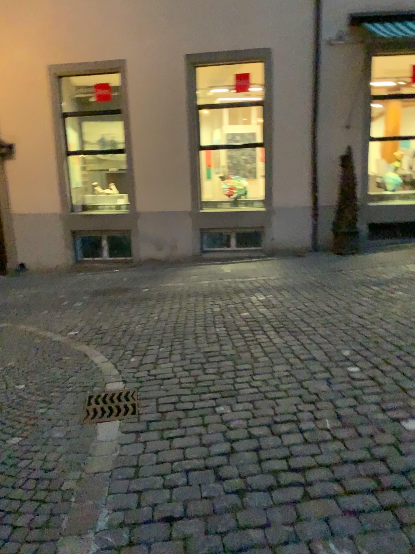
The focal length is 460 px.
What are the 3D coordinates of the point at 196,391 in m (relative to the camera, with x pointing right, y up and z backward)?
(-0.08, -0.92, -3.49)

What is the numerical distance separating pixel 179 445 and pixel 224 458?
0.31 metres

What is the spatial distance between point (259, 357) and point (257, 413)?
1138 mm

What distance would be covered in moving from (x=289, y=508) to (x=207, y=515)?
38 cm

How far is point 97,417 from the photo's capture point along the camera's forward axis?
3.12 m

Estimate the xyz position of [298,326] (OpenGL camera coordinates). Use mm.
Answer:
(986, -600, -4922)

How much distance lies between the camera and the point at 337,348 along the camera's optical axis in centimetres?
419

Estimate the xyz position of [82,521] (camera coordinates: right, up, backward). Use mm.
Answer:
(-573, -1152, -2105)

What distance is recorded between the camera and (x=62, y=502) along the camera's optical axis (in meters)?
2.24

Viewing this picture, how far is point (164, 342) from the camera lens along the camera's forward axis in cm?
481

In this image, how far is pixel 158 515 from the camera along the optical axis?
2.12 meters

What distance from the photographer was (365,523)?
1.96m

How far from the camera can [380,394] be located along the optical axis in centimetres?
317

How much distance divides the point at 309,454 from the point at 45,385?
2255 millimetres

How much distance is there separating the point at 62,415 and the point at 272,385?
5.06 feet

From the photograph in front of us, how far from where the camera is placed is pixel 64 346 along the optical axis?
4773 millimetres

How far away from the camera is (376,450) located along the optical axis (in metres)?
2.49
